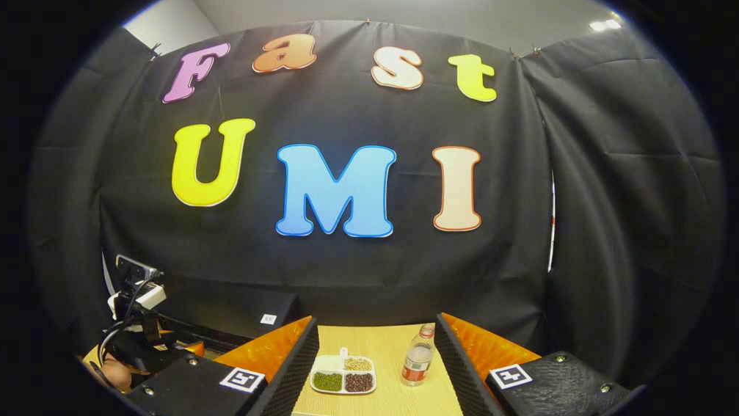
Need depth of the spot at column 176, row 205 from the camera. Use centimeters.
That's 58.0 cm.

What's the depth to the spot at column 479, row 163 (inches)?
Depth: 25.8 in.

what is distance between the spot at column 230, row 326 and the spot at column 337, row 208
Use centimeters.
Around 43.8 cm, point to point.

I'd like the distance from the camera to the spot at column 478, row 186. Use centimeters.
Depth: 66.4 cm.

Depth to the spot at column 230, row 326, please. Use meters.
Approximately 0.355 m.

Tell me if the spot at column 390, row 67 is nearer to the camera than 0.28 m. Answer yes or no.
No

